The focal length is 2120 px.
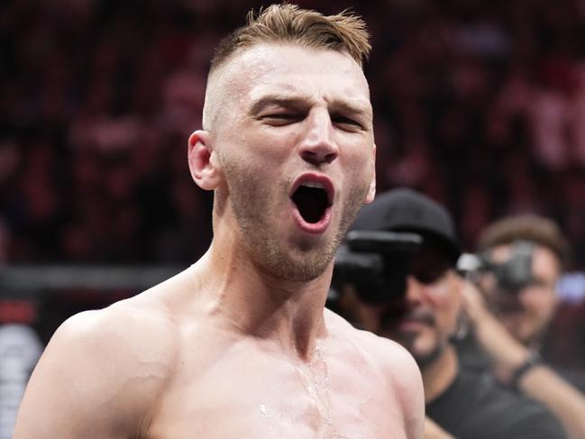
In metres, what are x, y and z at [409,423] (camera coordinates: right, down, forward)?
(0.22, 0.39, 4.04)

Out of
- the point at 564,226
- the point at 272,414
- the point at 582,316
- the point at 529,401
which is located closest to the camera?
the point at 272,414

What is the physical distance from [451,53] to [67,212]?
3.70 metres

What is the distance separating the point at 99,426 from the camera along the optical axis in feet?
10.7

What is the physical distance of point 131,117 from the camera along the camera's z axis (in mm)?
15969

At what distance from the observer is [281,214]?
11.7ft

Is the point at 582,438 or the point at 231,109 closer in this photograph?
the point at 231,109

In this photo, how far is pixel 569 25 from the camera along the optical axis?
1711cm

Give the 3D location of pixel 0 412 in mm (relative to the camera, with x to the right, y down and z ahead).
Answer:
(-1194, 789, 8672)

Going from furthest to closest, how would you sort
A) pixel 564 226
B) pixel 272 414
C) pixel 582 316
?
pixel 564 226 → pixel 582 316 → pixel 272 414

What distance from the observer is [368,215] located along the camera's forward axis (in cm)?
609

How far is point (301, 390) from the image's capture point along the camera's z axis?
3689 millimetres

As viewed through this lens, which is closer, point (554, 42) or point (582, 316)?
point (582, 316)

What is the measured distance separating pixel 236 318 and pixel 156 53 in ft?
43.2

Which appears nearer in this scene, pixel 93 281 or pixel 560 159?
pixel 93 281

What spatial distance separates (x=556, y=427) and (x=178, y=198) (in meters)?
7.93

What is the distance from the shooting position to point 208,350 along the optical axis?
3596 millimetres

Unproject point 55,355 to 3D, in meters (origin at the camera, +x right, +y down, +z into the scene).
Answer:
(-0.37, 0.21, 3.32)

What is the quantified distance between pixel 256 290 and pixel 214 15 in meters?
13.7

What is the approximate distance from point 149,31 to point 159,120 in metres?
1.59

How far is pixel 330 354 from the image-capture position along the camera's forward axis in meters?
3.97

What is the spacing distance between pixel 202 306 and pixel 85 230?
11.0 m

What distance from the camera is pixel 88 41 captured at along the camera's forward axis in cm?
1716
